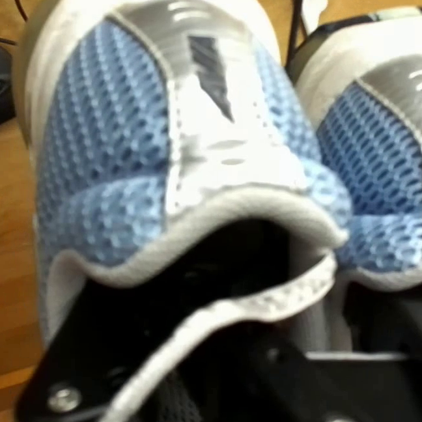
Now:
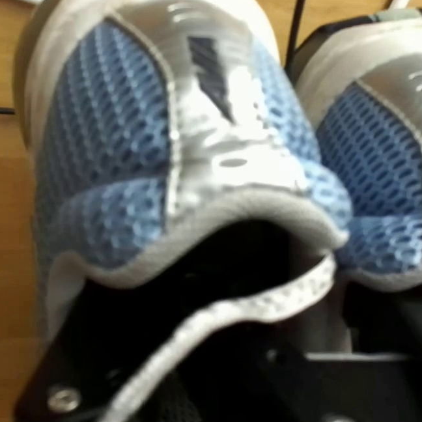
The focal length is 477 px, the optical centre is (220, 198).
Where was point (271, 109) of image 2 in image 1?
moved
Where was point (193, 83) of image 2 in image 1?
moved
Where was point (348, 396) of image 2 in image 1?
on the gripper
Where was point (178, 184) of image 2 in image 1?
moved
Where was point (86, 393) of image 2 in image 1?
on the gripper
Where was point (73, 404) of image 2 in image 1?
on the gripper
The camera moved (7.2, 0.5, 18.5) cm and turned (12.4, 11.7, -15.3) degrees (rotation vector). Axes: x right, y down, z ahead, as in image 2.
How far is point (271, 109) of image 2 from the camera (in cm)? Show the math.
Match in image 1: it moved, so can't triangulate
Estimated depth ≈ 10.5 cm
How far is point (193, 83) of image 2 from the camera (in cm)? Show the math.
Match in image 1: it moved, so can't triangulate
Estimated depth ≈ 10.3 cm
